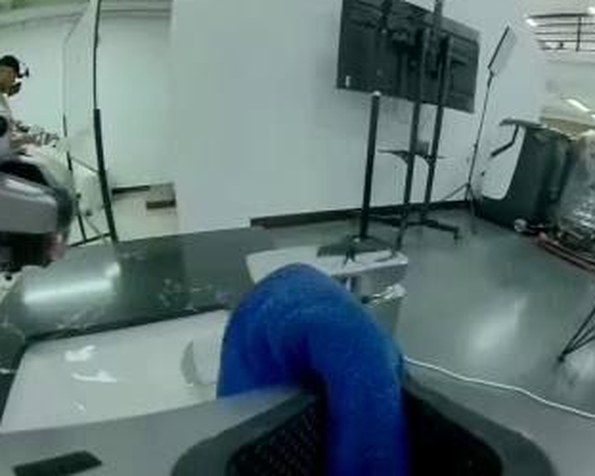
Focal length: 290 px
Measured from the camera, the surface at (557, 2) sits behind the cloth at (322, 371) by 12ft.
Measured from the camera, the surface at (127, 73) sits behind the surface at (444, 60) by 6ft.
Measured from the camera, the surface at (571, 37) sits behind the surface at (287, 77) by 5ft.
